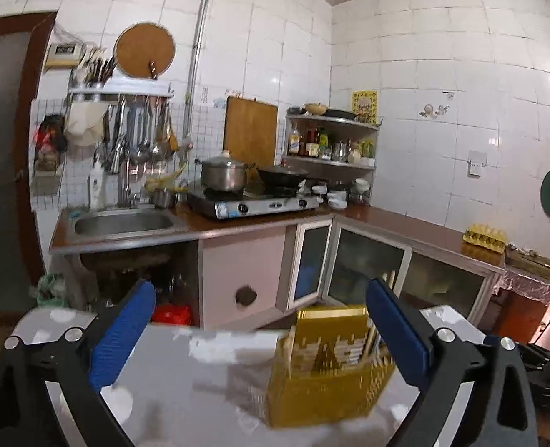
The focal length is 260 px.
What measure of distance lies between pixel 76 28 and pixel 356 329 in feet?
5.685

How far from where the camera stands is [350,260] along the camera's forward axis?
63.51 inches

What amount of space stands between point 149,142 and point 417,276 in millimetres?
1670

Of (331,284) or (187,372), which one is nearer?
(187,372)

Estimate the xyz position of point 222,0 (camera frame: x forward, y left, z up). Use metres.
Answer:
(1.253, 0.333, 1.536)

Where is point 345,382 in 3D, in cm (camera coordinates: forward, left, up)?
(26.4, -8.8, -19.5)

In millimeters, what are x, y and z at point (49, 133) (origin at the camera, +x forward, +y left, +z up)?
(844, 1108, 431)

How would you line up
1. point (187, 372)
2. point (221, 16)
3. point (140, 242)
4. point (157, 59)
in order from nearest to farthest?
point (187, 372) → point (140, 242) → point (157, 59) → point (221, 16)

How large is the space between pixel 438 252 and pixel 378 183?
94.8 cm

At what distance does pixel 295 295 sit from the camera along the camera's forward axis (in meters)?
1.617

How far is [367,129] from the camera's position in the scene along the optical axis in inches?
74.39

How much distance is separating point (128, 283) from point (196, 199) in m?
0.591

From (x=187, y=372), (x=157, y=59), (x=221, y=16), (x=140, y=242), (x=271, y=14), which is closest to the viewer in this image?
(x=187, y=372)

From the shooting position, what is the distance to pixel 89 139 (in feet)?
3.176

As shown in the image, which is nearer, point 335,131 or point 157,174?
point 157,174

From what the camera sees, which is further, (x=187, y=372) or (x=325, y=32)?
(x=325, y=32)

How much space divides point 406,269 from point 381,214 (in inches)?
23.32

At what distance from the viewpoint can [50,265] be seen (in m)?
1.053

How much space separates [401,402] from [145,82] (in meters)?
1.639

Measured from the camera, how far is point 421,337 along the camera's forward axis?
7.0 centimetres

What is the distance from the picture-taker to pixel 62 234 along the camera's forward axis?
0.757 meters

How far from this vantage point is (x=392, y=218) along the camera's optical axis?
5.448ft

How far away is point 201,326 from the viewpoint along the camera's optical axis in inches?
46.98
